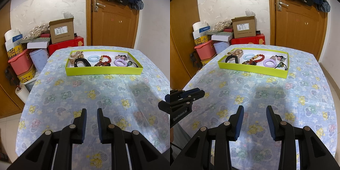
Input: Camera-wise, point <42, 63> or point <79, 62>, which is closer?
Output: point <79, 62>
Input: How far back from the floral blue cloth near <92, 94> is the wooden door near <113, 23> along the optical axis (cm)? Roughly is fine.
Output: 61
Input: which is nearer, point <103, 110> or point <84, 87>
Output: point <103, 110>
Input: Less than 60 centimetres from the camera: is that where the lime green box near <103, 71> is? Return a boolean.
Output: true
